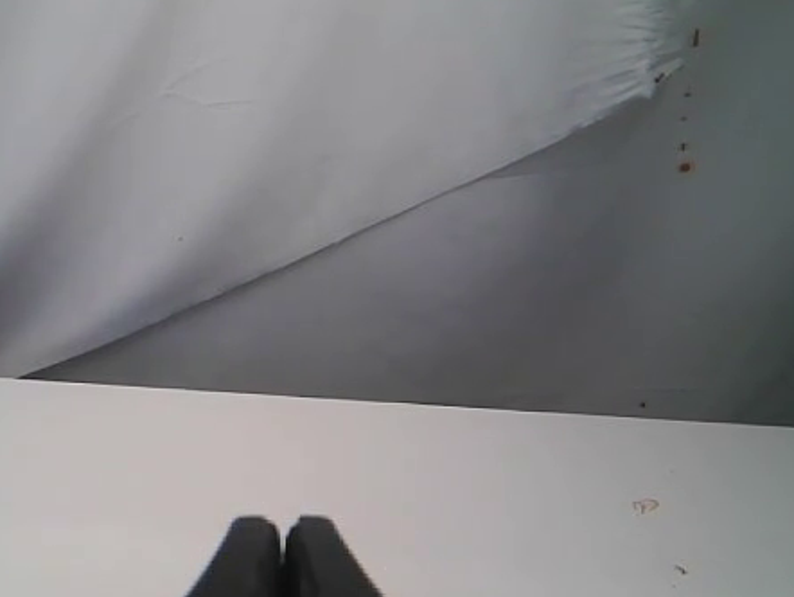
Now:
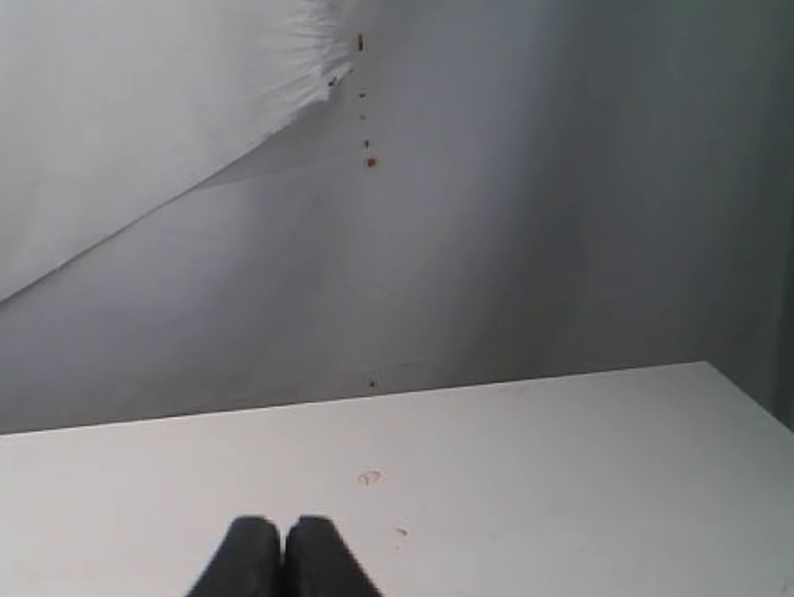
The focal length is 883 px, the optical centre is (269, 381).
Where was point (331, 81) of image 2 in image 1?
[658, 77]
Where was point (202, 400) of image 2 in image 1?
[455, 393]
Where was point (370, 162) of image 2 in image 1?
[684, 167]
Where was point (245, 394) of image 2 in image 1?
[500, 395]
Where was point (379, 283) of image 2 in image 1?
[671, 299]
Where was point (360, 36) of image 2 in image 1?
[696, 32]
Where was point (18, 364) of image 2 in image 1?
[284, 330]
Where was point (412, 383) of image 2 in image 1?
[689, 413]
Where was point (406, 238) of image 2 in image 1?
[712, 254]
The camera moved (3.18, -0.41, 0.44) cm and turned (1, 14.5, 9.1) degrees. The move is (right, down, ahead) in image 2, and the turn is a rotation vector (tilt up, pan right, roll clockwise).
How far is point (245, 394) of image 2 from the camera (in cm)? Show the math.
In image 1: (500, 395)
Lens distortion: small
Corrected for the turn = (500, 395) rotated by (-1, -14.5, -9.1) degrees = (273, 392)
Parallax in x = 273 - 245 = 28 px
Pixels from centre = 273 - 269 = 4 px
Depth = (focal length · move right - pixels from centre · move ahead) / parallax = (883 · 3.18 - 4 · 0.44) / 28 = (2807.94 - 1.76) / 28 = 2806.18 / 28 = 100.2 cm
